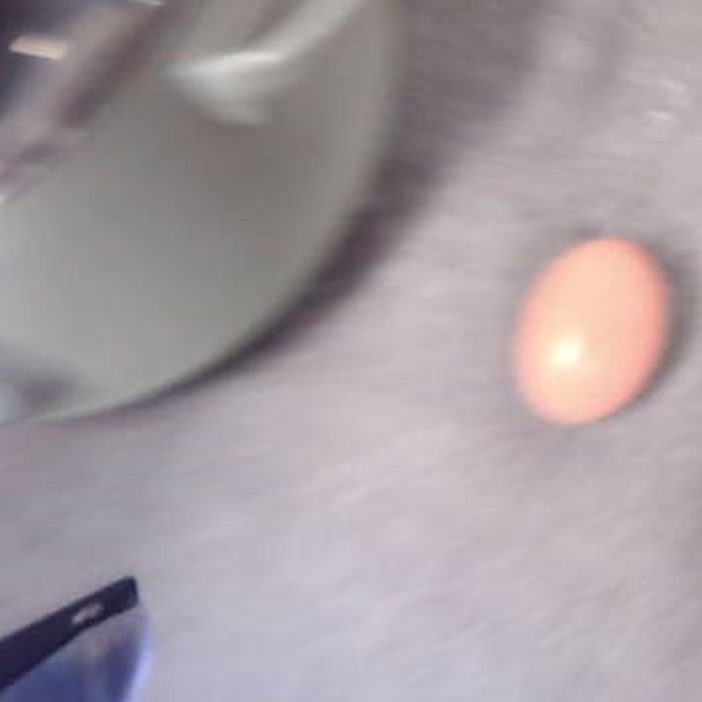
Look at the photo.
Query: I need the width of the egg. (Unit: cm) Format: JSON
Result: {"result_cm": 4.8}
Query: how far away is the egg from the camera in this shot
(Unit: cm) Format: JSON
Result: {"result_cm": 27.4}
